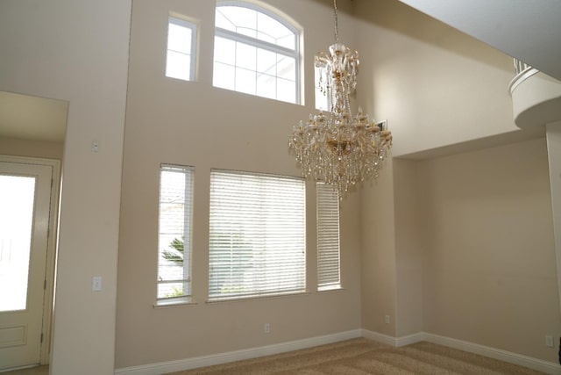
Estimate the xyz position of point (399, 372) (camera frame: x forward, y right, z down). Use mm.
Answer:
(4297, 1340, 2087)

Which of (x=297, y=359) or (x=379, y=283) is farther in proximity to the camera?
(x=379, y=283)

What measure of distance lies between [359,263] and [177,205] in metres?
2.99

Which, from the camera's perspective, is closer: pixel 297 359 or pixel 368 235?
pixel 297 359

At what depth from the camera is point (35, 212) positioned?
4605 millimetres

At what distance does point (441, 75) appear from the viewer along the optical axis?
498cm

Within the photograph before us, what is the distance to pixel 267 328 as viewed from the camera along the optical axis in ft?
16.2

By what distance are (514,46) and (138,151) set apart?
3.66m

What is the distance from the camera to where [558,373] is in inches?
163

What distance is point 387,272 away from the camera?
18.0 ft

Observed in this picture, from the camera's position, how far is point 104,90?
366cm

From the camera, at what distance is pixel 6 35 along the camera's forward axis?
129 inches

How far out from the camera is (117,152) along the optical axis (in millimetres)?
3660

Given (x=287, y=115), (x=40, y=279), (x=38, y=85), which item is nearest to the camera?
(x=38, y=85)

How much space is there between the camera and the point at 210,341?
4.53m

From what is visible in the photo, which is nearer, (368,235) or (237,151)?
(237,151)

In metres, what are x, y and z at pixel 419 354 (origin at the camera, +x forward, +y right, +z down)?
(4.93, 1.80, 2.15)

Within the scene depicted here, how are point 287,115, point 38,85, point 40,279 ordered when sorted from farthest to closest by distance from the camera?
point 287,115, point 40,279, point 38,85

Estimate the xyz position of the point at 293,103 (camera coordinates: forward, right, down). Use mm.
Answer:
(5641, 188, -1246)

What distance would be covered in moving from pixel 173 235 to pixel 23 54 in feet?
7.55

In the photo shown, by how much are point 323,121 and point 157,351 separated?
10.1 feet

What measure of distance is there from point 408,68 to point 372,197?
76.5 inches

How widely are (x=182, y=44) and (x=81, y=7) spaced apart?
4.61 ft
